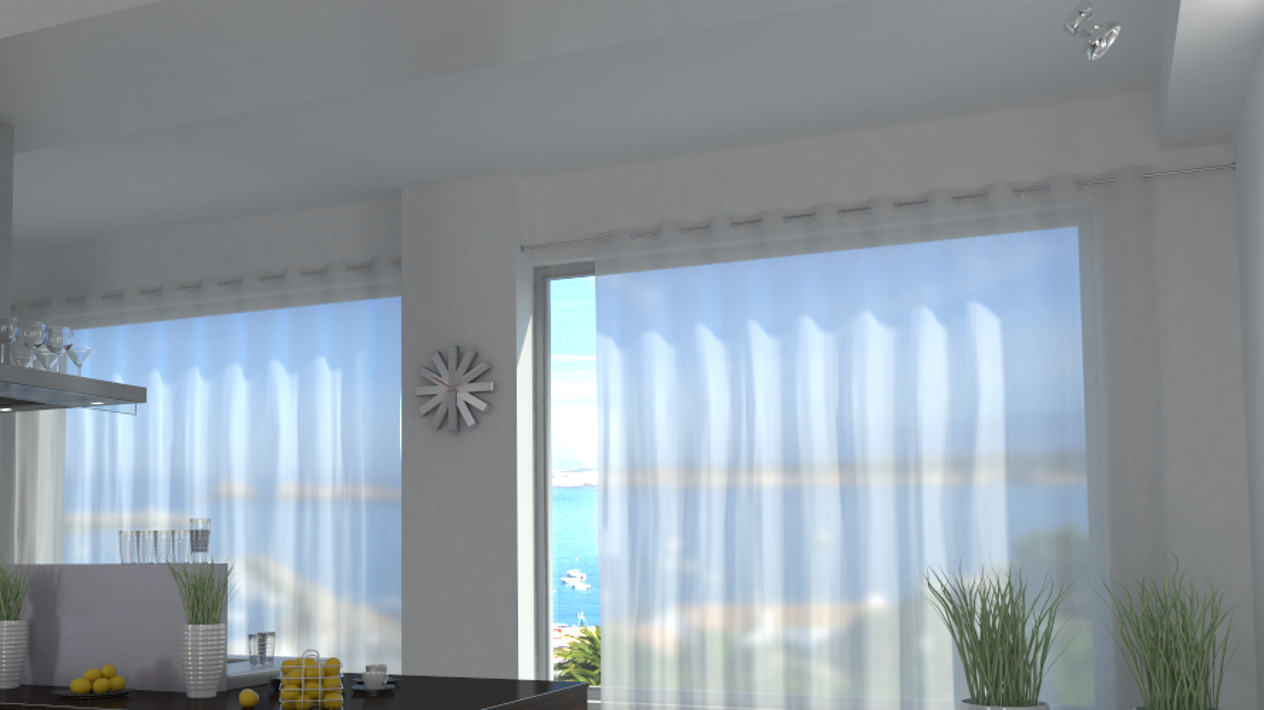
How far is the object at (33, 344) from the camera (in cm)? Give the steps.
Opposite edges: (38, 321), (25, 366)
True size ≈ 19.9 cm
Apparent size = √((38 - 25)² + (366 - 321)²) = 47 px
Focal length ≈ 1260 px
Distance = focal length · true size / apparent size = 1260 · 19.9 / 47 = 533.5 cm
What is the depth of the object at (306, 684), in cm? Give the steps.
Opposite edges: (269, 683), (343, 683)
True size ≈ 26.0 cm
Apparent size = 343 - 269 = 74 px
Distance = focal length · true size / apparent size = 1260 · 26.0 / 74 = 442.7 cm
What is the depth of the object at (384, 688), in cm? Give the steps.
Opposite edges: (348, 676), (400, 676)
True size ≈ 18.0 cm
Apparent size = 400 - 348 = 52 px
Distance = focal length · true size / apparent size = 1260 · 18.0 / 52 = 436.2 cm
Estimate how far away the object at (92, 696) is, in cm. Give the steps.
Opposite edges: (51, 693), (131, 694)
True size ≈ 27.1 cm
Apparent size = √((131 - 51)² + (694 - 693)²) = 80 px
Distance = focal length · true size / apparent size = 1260 · 27.1 / 80 = 426.8 cm
